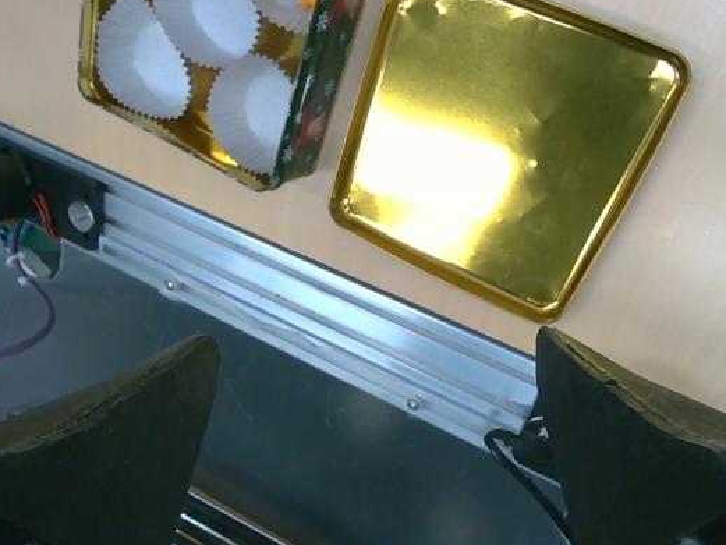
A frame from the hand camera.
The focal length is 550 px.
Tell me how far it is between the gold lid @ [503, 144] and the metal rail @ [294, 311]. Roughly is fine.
approximately 21 cm

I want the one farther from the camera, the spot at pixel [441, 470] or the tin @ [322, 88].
the spot at pixel [441, 470]

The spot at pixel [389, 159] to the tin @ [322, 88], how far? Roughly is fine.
approximately 6 cm

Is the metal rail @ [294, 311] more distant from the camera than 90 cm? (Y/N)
N

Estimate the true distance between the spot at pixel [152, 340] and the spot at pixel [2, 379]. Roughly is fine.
approximately 29 cm

